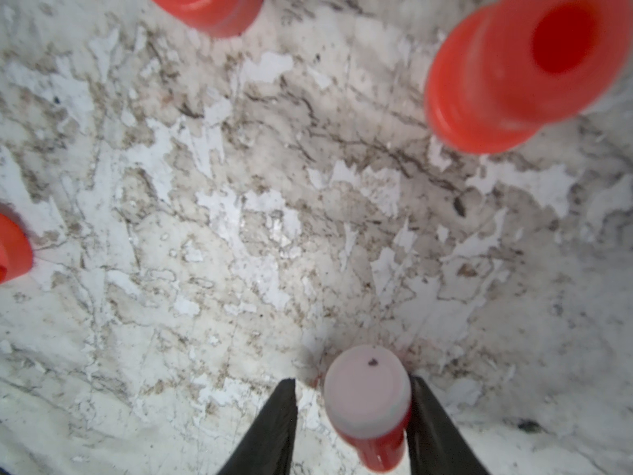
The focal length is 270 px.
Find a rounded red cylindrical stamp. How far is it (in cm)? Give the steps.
Position in the image: (369, 387)
Edge pixels: (326, 408), (410, 408)
Apparent span = 410 - 326 = 84 px
Real span ≈ 2.4 cm
Distance from the camera = focal length * real span / apparent span = 270 * 2.4 / 84 = 7.7 cm
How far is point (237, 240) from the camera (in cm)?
9.2
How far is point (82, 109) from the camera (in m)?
0.09
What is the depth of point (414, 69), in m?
0.07
